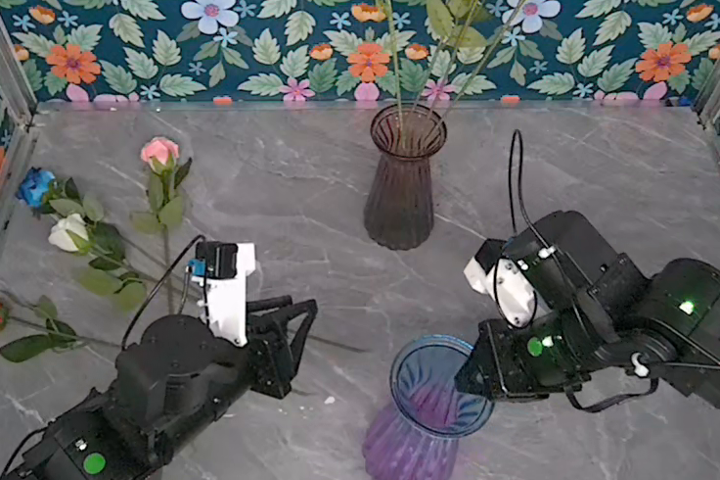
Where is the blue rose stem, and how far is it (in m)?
(38, 189), 1.058 m
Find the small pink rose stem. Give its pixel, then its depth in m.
(164, 213), 1.066 m
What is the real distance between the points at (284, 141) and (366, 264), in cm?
26.9
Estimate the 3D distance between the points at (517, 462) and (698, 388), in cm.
43.2
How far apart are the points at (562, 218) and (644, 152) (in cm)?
69.7
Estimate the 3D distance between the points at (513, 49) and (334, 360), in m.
0.587
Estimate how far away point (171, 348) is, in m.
0.539
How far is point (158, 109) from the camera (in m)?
1.239
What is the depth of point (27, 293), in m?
1.001
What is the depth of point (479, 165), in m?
1.153
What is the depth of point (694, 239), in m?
1.065
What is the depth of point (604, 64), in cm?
120.4
